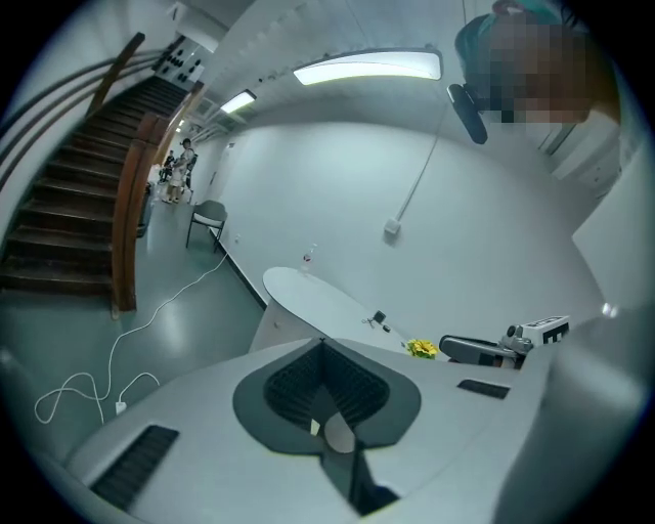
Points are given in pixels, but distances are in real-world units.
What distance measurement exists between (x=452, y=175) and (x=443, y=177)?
69 millimetres

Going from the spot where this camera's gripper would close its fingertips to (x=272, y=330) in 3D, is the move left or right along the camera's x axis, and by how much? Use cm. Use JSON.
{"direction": "left", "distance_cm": 29.1}

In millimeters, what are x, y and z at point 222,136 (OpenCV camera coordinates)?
(-2884, -3465, 3106)

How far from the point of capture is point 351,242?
1142mm

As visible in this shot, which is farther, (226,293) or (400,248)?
(226,293)

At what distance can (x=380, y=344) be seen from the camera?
0.700m

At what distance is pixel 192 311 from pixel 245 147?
2.709 metres

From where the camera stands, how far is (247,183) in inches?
77.41

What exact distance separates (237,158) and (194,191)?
2.724 meters

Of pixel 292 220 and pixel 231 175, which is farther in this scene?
pixel 231 175

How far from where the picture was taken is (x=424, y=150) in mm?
888

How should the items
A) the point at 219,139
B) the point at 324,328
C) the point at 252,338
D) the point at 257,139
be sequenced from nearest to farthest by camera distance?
the point at 324,328 → the point at 252,338 → the point at 257,139 → the point at 219,139

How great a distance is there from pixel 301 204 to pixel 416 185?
39.05 inches

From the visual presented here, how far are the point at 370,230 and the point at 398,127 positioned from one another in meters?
0.949

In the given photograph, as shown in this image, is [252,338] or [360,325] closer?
[360,325]

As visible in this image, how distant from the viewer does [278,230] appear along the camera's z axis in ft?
5.070

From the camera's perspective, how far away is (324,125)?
1360mm

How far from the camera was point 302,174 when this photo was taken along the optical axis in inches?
56.82

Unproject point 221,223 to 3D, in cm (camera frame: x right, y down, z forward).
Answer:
(-155.5, -55.7, 200.4)

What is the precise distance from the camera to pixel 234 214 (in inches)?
80.93

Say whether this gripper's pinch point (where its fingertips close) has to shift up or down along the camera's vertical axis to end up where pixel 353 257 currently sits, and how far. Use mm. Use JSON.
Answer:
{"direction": "up", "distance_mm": 81}

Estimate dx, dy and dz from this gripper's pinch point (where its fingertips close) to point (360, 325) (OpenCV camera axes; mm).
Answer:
(177, 298, 680)

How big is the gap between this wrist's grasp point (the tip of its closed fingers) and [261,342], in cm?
90.2

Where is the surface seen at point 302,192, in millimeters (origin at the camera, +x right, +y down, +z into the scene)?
(-234, -665, 1422)

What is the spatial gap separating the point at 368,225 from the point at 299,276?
0.611 meters

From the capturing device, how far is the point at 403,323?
2.991 feet

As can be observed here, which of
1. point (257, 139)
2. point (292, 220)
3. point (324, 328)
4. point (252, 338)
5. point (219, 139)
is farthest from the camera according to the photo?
point (219, 139)
